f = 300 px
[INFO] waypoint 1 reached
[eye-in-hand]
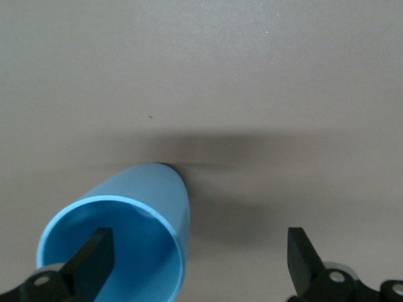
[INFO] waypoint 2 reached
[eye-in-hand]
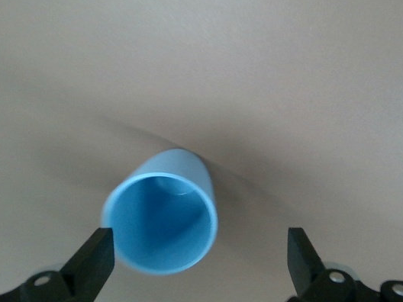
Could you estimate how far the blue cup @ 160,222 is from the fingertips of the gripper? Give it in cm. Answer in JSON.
{"value_cm": 10.3}
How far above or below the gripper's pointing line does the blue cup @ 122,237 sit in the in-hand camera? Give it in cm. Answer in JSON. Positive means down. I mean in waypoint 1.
{"down_cm": 2.4}
